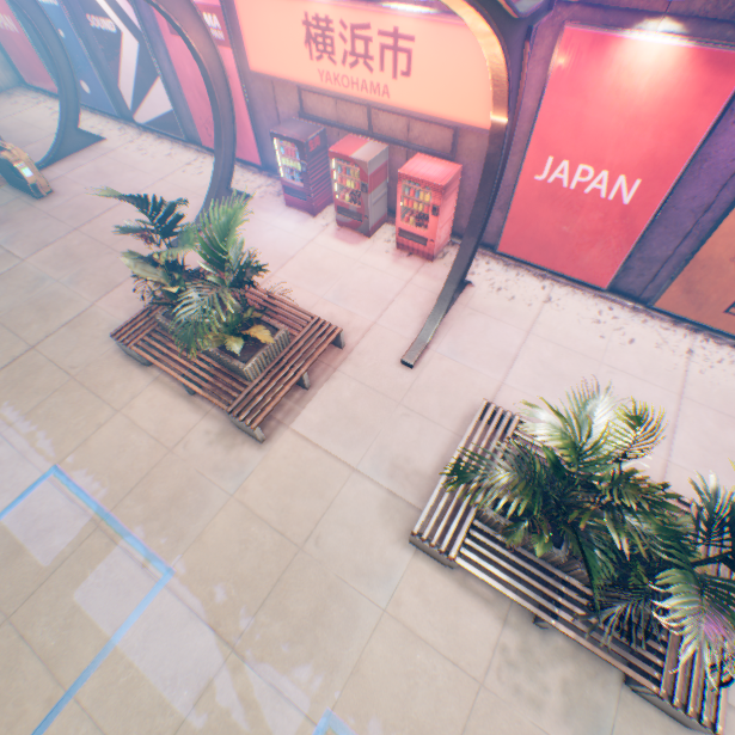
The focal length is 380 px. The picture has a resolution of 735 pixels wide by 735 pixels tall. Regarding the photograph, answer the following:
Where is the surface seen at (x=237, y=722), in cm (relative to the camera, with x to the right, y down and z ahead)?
(-164, 447, 489)

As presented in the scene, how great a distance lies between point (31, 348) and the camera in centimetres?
844

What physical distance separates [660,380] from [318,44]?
990 centimetres

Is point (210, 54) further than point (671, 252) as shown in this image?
Yes

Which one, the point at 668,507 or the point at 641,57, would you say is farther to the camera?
the point at 641,57

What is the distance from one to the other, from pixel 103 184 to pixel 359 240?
28.6 ft

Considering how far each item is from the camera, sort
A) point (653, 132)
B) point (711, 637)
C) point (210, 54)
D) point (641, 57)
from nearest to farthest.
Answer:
point (711, 637) → point (641, 57) → point (653, 132) → point (210, 54)

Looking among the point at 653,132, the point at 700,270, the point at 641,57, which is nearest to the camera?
the point at 641,57

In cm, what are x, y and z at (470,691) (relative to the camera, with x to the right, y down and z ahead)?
(133, 418, 497)

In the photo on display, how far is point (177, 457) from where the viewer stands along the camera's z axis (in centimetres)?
691

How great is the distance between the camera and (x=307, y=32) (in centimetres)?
804

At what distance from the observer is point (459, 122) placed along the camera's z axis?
25.0 feet

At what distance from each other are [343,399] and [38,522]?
5387mm

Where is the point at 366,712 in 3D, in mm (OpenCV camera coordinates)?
(-11, 4372, 4894)

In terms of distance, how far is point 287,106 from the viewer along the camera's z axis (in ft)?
32.9

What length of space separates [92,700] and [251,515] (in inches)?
111

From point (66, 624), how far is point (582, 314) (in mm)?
10752

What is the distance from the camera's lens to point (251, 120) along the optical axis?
10874mm

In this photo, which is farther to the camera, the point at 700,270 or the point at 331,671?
the point at 700,270

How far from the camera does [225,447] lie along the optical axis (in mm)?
6989

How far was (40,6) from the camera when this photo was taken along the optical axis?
11.0 m

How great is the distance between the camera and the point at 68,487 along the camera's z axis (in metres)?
6.67

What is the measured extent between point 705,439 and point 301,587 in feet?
24.2
